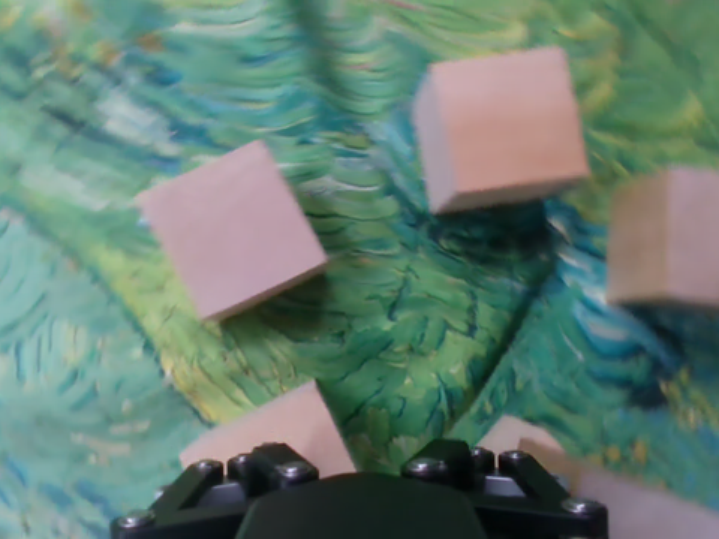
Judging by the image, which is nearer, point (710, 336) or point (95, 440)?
point (95, 440)

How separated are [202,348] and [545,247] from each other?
7.07 inches

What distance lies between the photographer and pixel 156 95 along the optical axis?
1.116ft

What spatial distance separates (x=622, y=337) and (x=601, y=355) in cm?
1.5

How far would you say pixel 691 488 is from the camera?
0.34m

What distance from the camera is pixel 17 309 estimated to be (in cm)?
32.4

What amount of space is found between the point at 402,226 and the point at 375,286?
0.111 ft

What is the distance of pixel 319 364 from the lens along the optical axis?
1.091ft

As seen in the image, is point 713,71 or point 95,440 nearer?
point 95,440

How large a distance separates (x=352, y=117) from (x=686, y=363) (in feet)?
0.70

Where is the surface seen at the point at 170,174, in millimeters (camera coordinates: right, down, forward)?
(-94, -47, 336)

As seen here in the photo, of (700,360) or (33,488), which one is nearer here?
(33,488)

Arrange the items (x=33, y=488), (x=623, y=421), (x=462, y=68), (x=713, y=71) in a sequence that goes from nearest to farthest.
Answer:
(x=462, y=68) → (x=33, y=488) → (x=623, y=421) → (x=713, y=71)

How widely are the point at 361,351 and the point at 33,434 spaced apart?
6.17 inches

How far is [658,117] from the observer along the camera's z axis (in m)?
0.36

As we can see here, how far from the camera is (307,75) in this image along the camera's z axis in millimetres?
344

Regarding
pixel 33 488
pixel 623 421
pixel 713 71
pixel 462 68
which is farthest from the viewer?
pixel 713 71

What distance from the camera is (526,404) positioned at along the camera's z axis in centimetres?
34.2

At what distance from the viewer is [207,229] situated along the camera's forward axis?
277mm

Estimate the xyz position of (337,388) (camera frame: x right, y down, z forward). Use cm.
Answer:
(-1.1, 5.8, 33.3)

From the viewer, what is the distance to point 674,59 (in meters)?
0.37

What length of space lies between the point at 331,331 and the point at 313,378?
0.02m

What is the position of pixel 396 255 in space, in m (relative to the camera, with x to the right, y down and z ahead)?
(0.019, -0.007, 0.342)
